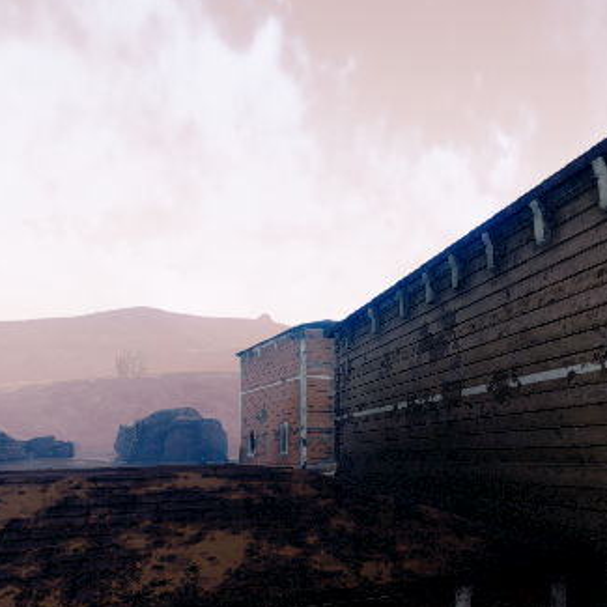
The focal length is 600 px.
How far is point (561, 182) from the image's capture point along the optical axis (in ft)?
20.6

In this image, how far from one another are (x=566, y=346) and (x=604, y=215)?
143cm

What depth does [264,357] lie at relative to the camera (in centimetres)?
2949

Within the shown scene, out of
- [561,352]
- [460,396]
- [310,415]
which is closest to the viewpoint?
[561,352]

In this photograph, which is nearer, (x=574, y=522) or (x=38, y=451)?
(x=574, y=522)

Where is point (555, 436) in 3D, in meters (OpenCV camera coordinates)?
(2.83, 1.49, 6.20)

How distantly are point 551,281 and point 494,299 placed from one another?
1266 mm

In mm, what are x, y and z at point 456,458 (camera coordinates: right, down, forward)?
(2279, 2303, 8391)

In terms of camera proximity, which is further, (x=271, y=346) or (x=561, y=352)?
(x=271, y=346)

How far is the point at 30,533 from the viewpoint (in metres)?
5.20

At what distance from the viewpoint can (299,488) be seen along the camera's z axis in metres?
6.34

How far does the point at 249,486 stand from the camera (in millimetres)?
6326

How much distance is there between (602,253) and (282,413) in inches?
861

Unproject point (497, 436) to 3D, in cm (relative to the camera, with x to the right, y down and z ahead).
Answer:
(255, 174, 736)

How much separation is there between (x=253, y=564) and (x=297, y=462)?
20.3 meters

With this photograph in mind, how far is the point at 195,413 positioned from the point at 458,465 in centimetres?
5847

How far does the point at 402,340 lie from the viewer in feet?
35.2

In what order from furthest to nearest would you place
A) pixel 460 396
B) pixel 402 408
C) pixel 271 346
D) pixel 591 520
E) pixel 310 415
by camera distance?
pixel 271 346 → pixel 310 415 → pixel 402 408 → pixel 460 396 → pixel 591 520

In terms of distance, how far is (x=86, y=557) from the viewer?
4.85m

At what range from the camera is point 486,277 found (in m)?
7.98

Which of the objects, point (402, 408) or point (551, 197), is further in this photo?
point (402, 408)

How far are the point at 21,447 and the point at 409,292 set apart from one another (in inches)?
2048

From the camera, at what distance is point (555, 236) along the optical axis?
6.56 meters
